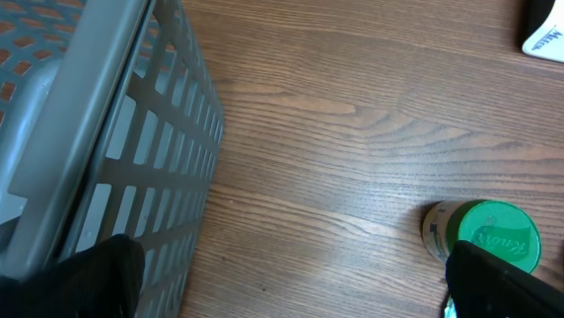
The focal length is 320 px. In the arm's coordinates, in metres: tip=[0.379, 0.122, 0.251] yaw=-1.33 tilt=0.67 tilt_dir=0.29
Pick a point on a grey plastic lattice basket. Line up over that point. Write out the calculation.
Grey plastic lattice basket: pixel (98, 109)
Going straight down, the gripper lands at: (297, 223)
Offset right in the picture ~ -0.050 m
Offset up in the picture ~ 0.038 m
Picture right, in the arm's axes = (cos(yaw), sin(yaw)) = (cos(-1.33), sin(-1.33)) = (0.238, -0.971)
Picture up, in the arm's axes = (-sin(yaw), cos(yaw)) = (0.971, 0.238)
Move = offset right * picture right + offset up * picture up = -0.050 * (0.238, -0.971) + 0.038 * (0.971, 0.238) = (0.025, 0.058) m
Target = tip + move = (0.379, 0.122) + (0.025, 0.058) = (0.404, 0.180) m
Distance to move = sqrt(0.025**2 + 0.058**2) = 0.063 m
Lined up before moving (within 0.02 m)? 0.063 >= 0.02, so no
